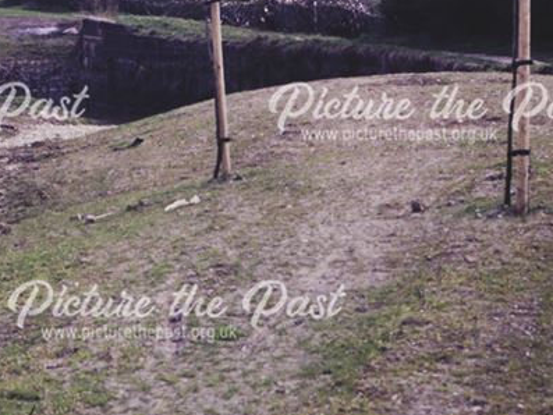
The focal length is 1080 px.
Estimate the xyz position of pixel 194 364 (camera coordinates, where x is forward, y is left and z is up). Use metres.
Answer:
(8.85, 0.67, -1.27)

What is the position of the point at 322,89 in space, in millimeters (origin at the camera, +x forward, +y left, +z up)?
(21984, -930, 2401)

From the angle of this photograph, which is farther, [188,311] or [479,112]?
[479,112]

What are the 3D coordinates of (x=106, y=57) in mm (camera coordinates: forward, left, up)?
(39017, 6247, 5497)

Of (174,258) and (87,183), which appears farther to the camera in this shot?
(87,183)

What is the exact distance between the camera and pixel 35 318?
407 inches

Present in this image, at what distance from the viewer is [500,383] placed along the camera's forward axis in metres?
7.79

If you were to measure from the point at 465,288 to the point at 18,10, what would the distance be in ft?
151

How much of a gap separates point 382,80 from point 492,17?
563 inches

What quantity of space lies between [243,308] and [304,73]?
2322cm

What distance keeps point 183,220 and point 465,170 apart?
3.62 m

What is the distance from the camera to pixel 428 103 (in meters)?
19.1

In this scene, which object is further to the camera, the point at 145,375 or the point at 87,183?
the point at 87,183

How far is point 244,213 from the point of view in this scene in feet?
43.3

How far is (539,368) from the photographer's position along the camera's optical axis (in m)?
8.03

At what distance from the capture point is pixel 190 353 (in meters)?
9.11

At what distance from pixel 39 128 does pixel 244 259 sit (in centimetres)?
1613

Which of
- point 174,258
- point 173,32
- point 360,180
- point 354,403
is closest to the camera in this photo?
point 354,403

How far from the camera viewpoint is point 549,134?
15770 mm

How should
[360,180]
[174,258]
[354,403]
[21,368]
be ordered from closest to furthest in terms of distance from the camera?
[354,403] → [21,368] → [174,258] → [360,180]

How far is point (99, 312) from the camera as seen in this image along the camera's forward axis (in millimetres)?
10250

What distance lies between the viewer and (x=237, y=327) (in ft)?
31.4

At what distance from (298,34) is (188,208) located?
82.1 feet
